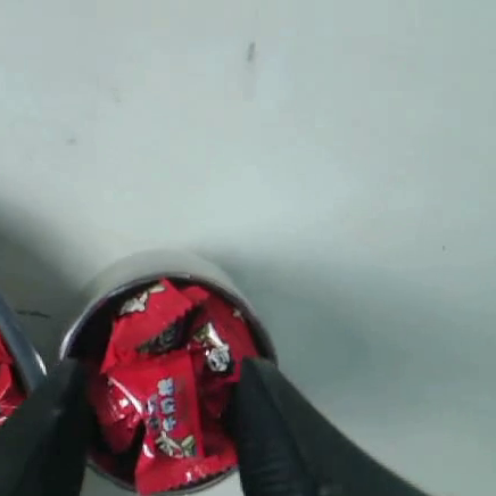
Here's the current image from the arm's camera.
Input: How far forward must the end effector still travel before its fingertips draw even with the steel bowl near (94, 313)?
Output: 5 cm
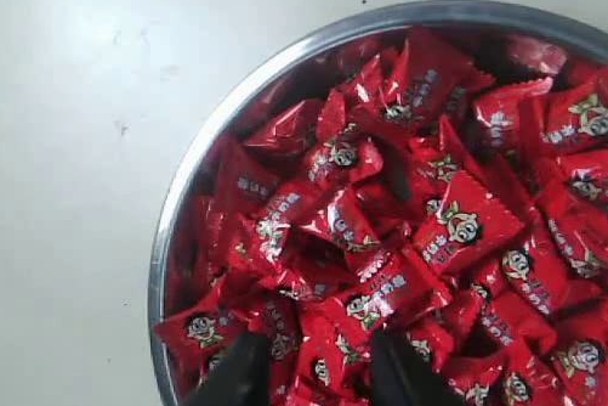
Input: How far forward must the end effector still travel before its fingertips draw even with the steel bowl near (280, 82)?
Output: 14 cm
